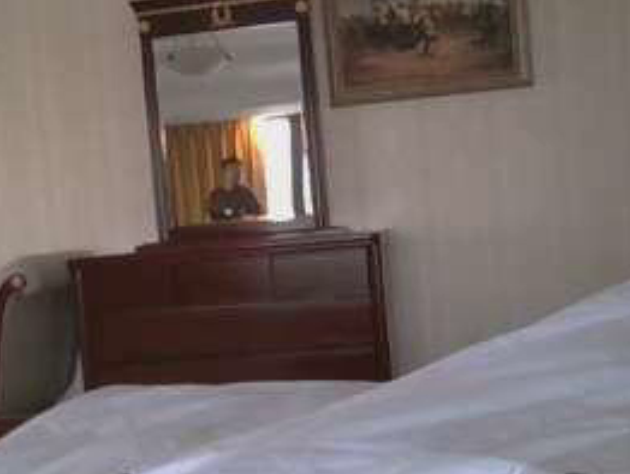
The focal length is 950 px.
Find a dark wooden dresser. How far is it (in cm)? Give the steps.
Location: (256, 306)
Endpoints: (81, 312), (384, 304)
Apparent span = √((384 - 81)² + (312 - 304)²) = 303 px
Actual span ≈ 112.5 cm
Distance = focal length · actual span / apparent span = 950 · 112.5 / 303 = 352.7 cm
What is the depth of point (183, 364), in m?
3.48
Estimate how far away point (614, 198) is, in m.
3.67
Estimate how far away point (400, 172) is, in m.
3.79
